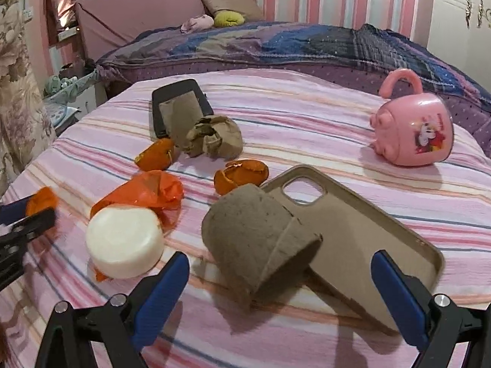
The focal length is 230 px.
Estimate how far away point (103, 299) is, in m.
0.11
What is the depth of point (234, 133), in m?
0.22
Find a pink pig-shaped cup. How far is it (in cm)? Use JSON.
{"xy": [412, 127], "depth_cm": 18.6}
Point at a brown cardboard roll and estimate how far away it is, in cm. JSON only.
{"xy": [262, 248], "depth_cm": 11.0}
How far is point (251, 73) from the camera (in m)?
0.36
